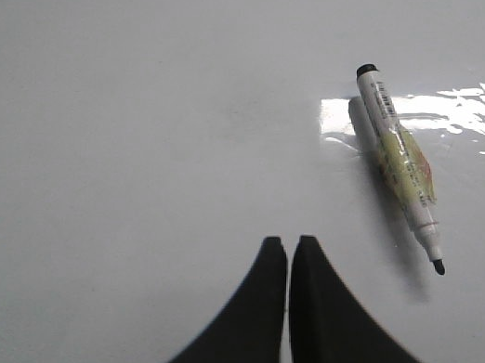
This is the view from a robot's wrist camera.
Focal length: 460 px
lens-to-white marker at column 400, row 168 distance (cm): 26.2
the board at column 132, row 121 side relative to gripper (left/right): left
the board at column 132, row 121 approach depth from the gripper tips (cm): 19.0
the white marker at column 400, row 168 horizontal side vs hand: right
